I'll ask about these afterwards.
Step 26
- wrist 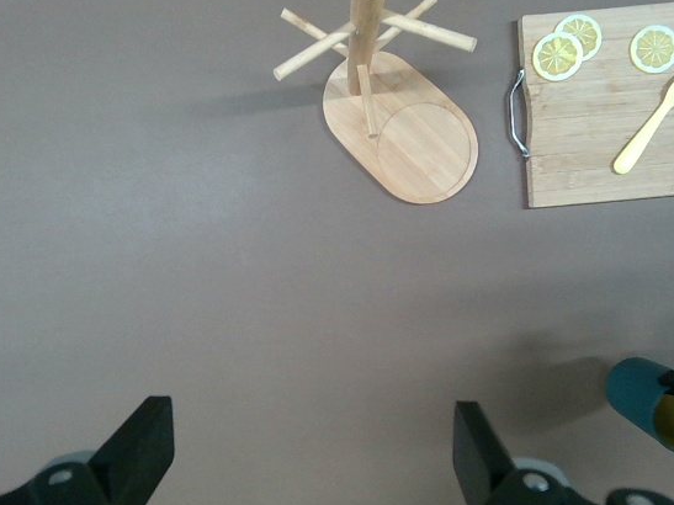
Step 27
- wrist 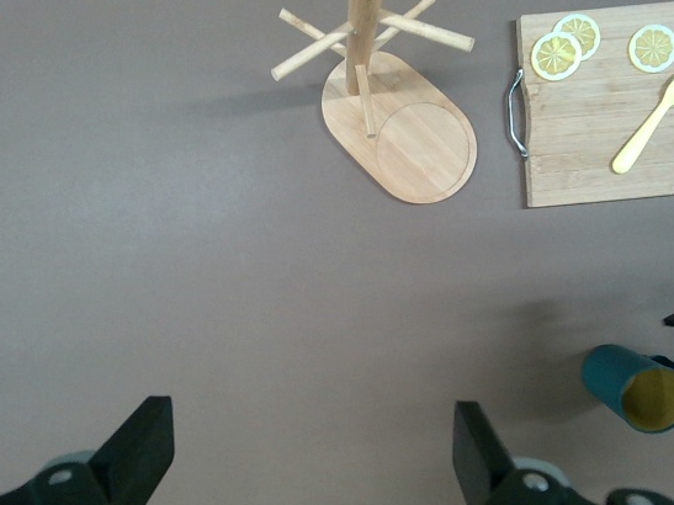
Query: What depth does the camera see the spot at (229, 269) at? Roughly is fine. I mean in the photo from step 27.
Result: 0.63 m, roughly.
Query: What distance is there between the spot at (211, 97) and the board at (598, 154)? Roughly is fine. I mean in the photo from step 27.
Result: Approximately 0.50 m.
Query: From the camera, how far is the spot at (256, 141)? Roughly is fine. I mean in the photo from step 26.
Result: I'd say 0.61 m.
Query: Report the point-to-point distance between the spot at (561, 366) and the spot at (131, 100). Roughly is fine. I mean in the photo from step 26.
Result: About 0.67 m, straight-line.
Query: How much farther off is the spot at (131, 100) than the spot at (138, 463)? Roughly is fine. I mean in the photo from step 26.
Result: Estimated 0.48 m.
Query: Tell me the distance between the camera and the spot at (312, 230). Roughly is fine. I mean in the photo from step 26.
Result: That's 0.62 m.
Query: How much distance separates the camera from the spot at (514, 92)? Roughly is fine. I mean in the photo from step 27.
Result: 0.60 m from the camera.
